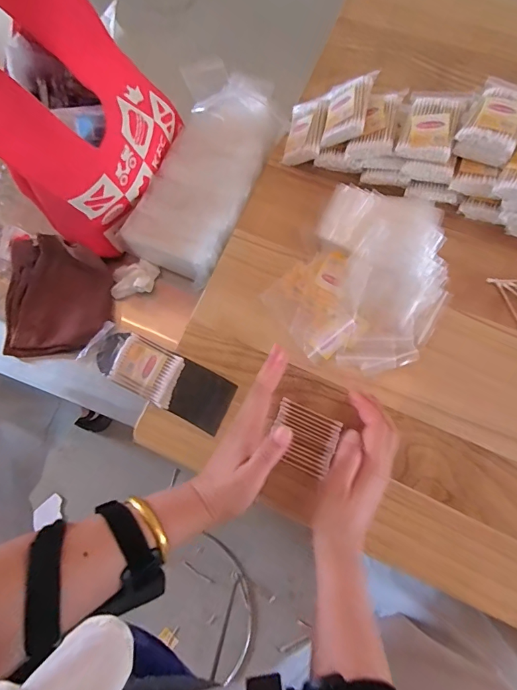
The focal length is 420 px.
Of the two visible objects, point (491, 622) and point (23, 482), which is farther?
point (23, 482)

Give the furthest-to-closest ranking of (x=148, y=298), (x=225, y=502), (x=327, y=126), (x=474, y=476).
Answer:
(x=148, y=298) → (x=327, y=126) → (x=474, y=476) → (x=225, y=502)

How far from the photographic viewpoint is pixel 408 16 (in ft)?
1.763

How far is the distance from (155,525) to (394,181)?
0.457 m

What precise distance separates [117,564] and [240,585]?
63.7 cm

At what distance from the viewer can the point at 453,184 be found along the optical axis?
467mm

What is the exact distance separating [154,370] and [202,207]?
0.206 m

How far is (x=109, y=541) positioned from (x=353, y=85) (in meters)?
0.536

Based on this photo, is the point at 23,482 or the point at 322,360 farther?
the point at 23,482

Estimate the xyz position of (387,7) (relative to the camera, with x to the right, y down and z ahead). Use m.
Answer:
(0.170, -0.445, 0.538)

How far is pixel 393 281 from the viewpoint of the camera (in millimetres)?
472

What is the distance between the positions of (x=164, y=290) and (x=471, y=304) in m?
0.384

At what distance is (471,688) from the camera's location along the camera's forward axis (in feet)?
1.295

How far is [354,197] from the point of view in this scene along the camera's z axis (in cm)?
47.6

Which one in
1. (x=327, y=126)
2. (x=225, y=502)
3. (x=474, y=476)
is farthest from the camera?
(x=327, y=126)

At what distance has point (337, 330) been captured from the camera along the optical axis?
1.591ft

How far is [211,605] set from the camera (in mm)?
876

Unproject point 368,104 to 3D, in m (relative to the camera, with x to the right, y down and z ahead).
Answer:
(0.128, -0.279, 0.477)

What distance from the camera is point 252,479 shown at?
366 mm

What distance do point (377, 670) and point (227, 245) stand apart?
1.424ft

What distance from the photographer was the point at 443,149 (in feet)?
1.461

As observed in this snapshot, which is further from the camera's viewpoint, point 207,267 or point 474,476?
point 207,267

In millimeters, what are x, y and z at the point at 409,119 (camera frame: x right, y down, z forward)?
(171, -256, 469)
